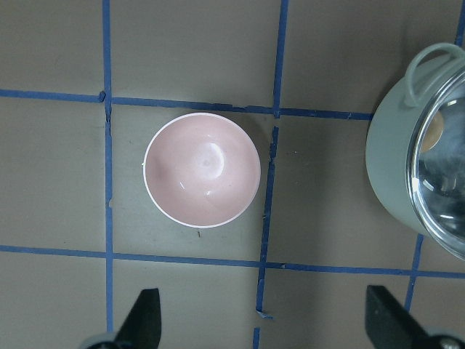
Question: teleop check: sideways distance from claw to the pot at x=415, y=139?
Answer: 177 millimeters right, more or less.

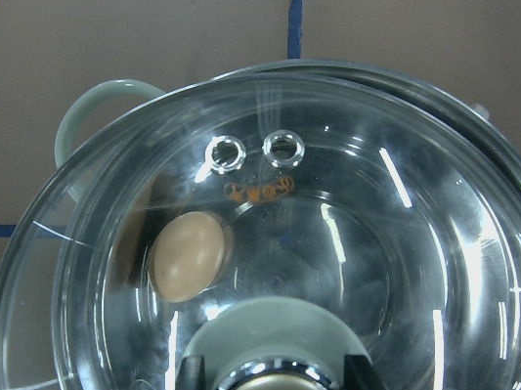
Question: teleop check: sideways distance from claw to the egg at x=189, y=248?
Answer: 41 millimeters left, more or less.

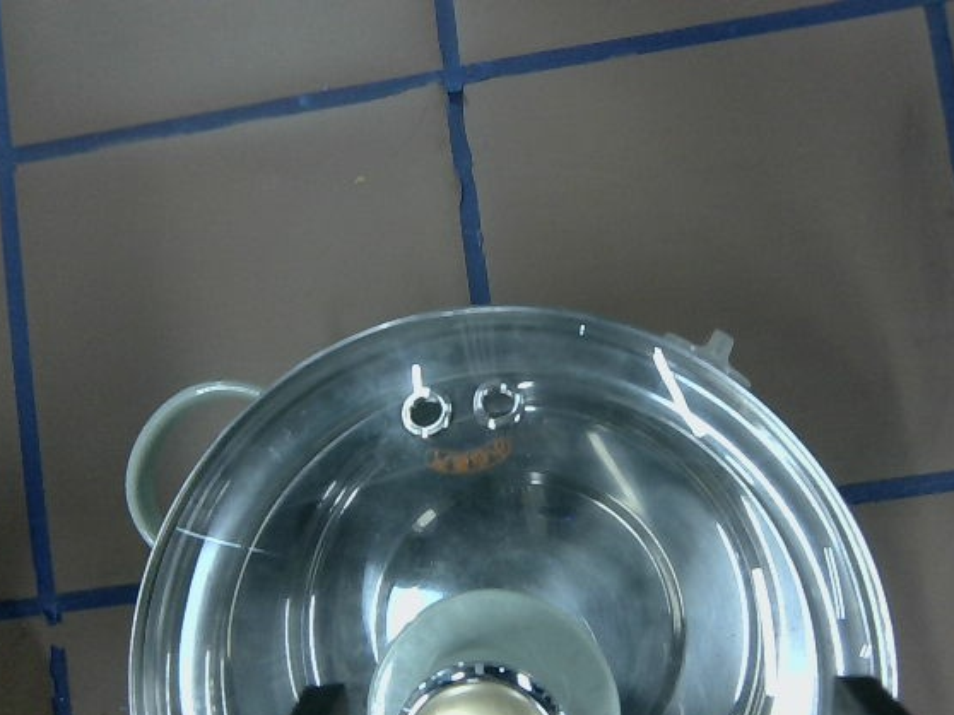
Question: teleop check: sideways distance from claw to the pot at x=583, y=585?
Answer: 13 millimeters right, more or less.

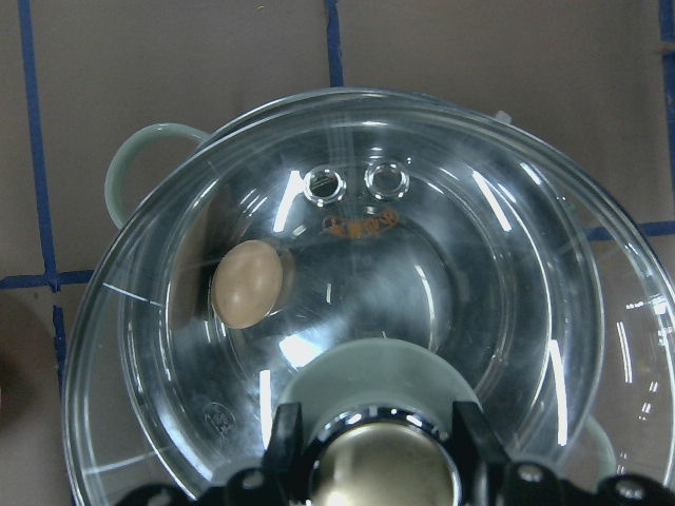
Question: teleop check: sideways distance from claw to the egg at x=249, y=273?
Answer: 60 millimeters left, more or less.

